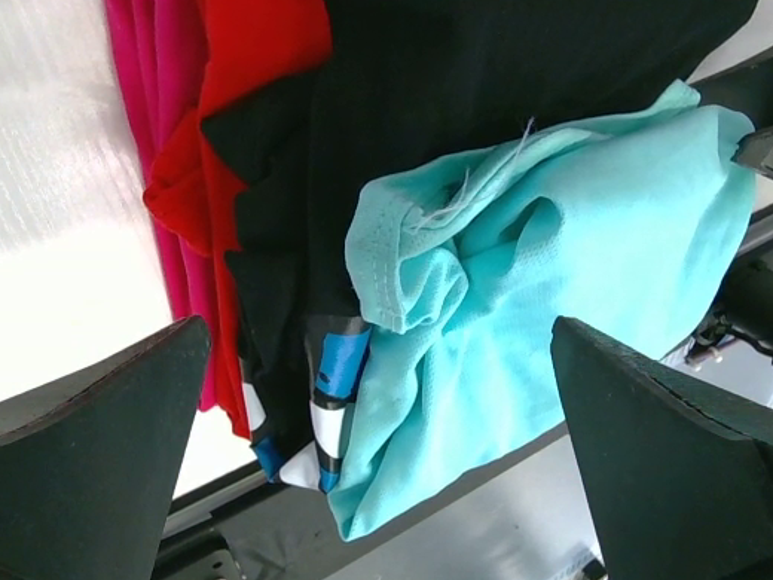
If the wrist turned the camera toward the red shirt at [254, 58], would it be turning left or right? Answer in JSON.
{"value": "left"}
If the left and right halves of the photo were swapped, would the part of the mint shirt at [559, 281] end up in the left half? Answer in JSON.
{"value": "yes"}
